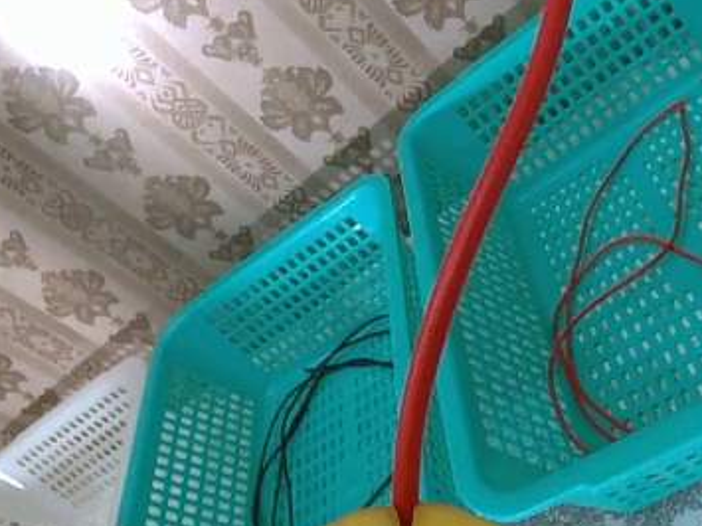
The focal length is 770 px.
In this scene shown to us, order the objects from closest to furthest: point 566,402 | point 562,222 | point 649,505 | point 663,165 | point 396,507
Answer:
point 396,507, point 649,505, point 566,402, point 663,165, point 562,222

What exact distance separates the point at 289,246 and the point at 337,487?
0.624ft

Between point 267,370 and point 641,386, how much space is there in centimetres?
35.2

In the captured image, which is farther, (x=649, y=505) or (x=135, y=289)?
(x=135, y=289)

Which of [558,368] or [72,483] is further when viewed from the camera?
[72,483]

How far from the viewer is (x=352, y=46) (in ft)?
1.972

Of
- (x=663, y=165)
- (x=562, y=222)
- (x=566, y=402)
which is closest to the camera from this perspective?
(x=566, y=402)

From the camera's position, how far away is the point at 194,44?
1.934 ft

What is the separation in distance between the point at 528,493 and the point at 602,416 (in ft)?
0.455

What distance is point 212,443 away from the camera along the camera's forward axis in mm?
632

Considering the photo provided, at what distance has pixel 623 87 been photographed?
565 millimetres

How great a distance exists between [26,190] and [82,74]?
0.397 feet

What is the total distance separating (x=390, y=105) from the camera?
63.5 centimetres

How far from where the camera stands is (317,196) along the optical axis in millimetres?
683

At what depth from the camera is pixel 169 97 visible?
614 mm

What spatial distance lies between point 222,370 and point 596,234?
33.9 centimetres

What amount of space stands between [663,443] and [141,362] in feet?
1.617

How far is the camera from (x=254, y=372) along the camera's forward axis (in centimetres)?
69.2

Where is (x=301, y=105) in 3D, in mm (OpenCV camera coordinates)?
(-40, -128, 629)

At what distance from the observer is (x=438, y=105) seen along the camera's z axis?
580mm

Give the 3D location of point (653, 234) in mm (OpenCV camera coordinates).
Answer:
(199, -19, 496)

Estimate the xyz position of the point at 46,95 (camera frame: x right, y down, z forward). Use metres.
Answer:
(-0.234, -0.129, 0.604)

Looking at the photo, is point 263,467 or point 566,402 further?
point 263,467
